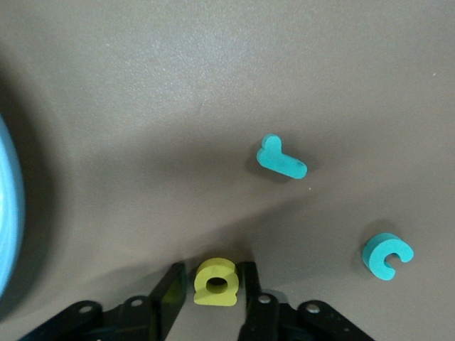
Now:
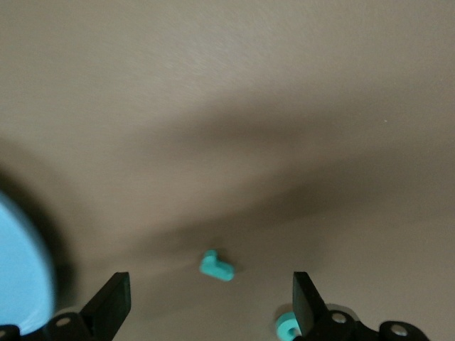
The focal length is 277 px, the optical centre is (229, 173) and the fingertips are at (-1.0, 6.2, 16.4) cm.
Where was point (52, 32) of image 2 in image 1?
out of view
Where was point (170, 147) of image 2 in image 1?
out of view
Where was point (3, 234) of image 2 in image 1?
out of view
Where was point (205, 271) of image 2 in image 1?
[268, 162]
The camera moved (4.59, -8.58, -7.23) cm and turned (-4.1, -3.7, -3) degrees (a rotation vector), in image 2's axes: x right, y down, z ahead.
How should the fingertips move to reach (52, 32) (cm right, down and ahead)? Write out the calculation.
Match in image 1: out of view, so can't triangulate
Depth ≈ 16.9 cm
Right of the camera ≈ -11.0 cm
Down from the camera ≈ -8.8 cm
Offset = (right, down, depth) - fingertips = (-11.0, -8.8, 16.9) - (-1.0, 6.2, 16.4) = (-10.0, -15.0, 0.5) cm
Between the fingers? no
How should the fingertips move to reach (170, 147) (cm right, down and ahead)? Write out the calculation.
Match in image 1: out of view, so can't triangulate
Depth ≈ 18.8 cm
Right of the camera = (x - centre x) * depth / focal length = (170 - 229) * 18.8 / 277 = -4.0 cm
Down from the camera = (y - centre y) * depth / focal length = (147 - 173) * 18.8 / 277 = -1.8 cm
Offset = (right, down, depth) - fingertips = (-4.0, -1.8, 18.8) - (-1.0, 6.2, 16.4) = (-3.0, -8.0, 2.4) cm
Between the fingers? no
